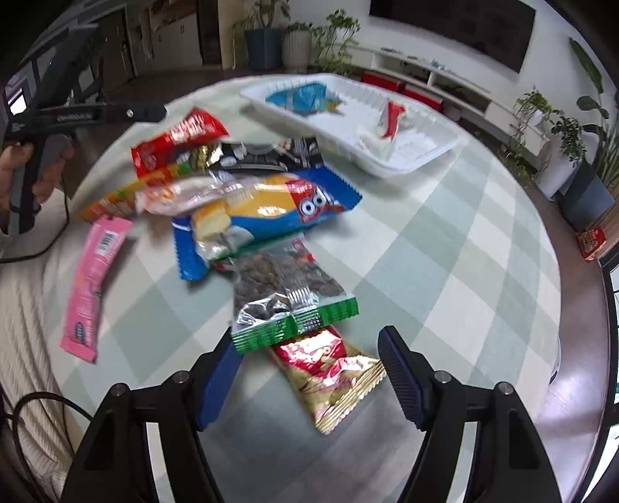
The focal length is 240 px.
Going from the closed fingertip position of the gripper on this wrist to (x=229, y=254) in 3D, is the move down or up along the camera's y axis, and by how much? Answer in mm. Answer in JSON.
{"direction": "up", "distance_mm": 46}

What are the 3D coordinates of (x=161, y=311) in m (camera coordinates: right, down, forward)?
(-0.098, 0.028, 0.131)

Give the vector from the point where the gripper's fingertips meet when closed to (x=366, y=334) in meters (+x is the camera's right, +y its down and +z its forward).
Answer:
(0.032, 0.003, 0.006)

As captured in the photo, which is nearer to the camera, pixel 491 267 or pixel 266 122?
pixel 491 267

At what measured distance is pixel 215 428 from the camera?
0.098 metres

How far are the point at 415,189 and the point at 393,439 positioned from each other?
210 mm

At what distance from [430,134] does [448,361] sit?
295 millimetres

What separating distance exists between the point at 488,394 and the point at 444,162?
0.275 m

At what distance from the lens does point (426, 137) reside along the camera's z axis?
0.880 feet

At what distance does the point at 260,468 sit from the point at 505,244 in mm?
274

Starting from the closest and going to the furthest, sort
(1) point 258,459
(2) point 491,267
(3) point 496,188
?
(1) point 258,459, (2) point 491,267, (3) point 496,188

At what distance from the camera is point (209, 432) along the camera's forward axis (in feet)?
0.317

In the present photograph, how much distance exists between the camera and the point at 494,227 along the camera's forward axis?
192 mm

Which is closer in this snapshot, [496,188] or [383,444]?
[383,444]

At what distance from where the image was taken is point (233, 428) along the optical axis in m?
0.100

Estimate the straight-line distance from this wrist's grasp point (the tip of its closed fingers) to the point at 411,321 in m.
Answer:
0.064

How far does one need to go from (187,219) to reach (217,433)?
142 millimetres

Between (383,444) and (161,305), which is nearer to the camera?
(383,444)

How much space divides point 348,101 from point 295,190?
11.54 inches

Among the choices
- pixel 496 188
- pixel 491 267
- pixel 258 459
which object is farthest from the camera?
pixel 496 188

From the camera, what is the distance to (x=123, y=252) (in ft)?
0.503

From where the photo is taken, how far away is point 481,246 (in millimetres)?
176

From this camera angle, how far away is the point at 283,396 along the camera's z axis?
112 mm

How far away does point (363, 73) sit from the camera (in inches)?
63.02

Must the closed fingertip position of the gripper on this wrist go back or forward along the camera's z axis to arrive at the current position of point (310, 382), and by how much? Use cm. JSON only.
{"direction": "back", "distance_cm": 2.3}

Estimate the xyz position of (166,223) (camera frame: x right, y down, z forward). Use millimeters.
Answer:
(-120, -37, 169)

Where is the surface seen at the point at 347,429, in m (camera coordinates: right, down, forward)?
(0.019, 0.085, 0.104)
